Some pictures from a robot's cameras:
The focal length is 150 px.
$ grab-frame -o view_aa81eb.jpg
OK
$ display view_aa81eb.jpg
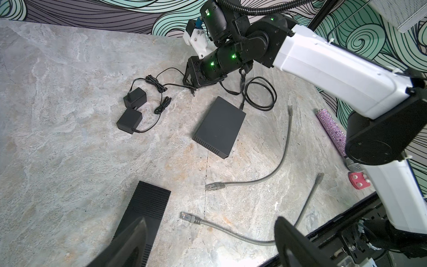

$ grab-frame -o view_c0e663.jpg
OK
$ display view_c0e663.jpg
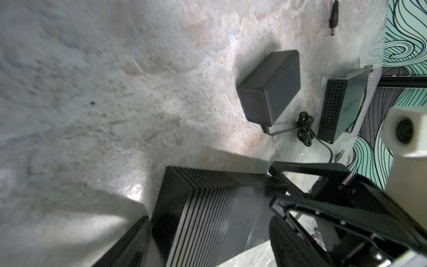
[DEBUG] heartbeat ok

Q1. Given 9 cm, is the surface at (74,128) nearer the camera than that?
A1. Yes.

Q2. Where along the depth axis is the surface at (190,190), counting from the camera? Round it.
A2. 8 cm.

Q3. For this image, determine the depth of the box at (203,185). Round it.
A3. 9 cm.

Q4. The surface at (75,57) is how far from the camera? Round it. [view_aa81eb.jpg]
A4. 41 cm.

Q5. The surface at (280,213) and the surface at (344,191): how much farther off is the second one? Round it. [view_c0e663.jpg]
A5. 3 cm.

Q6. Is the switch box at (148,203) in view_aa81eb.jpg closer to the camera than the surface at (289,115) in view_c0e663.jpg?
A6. No.

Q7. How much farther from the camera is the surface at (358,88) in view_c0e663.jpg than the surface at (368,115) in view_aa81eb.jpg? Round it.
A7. 5 cm.

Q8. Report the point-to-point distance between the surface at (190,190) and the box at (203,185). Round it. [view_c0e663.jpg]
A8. 1 cm.

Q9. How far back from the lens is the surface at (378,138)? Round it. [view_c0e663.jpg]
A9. 61 cm.

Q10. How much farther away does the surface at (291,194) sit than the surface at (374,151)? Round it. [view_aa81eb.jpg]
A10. 19 cm.

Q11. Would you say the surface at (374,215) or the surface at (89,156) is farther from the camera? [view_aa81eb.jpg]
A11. The surface at (374,215).

